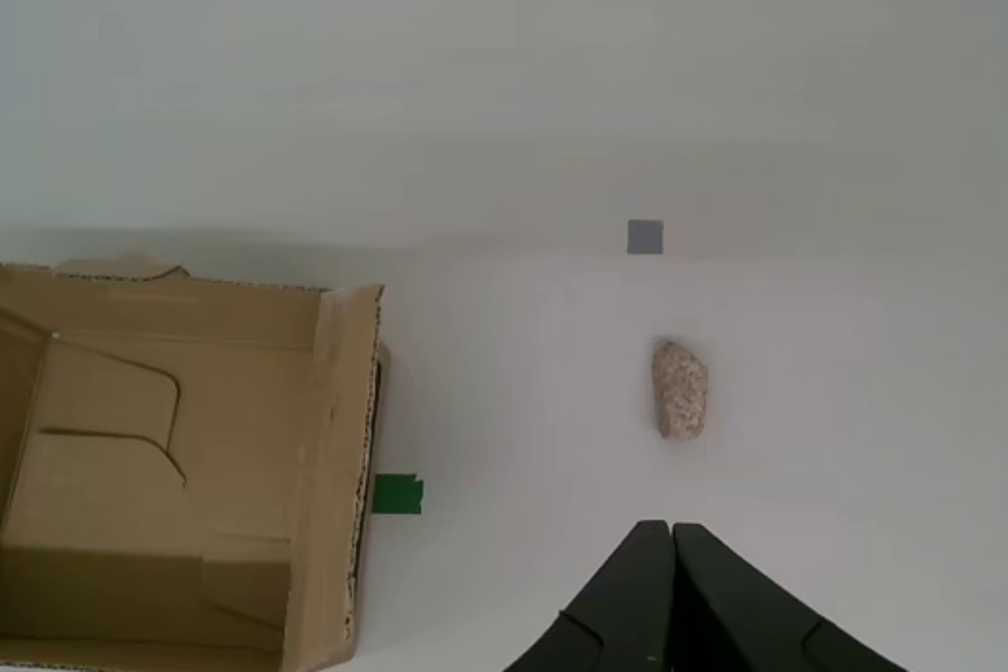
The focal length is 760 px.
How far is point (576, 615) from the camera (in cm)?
7.6
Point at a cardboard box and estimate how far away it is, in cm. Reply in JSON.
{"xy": [174, 424], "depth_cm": 48.2}
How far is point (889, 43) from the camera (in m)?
0.559
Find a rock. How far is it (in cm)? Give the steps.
Pixel: (681, 376)
Edges: (656, 390), (706, 390)
Size in pixels = 706 - 656 = 50 px
Real size ≈ 3.3 cm
Distance = focal length * real size / size in pixels = 760 * 3.3 / 50 = 50.2 cm
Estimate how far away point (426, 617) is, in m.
0.470
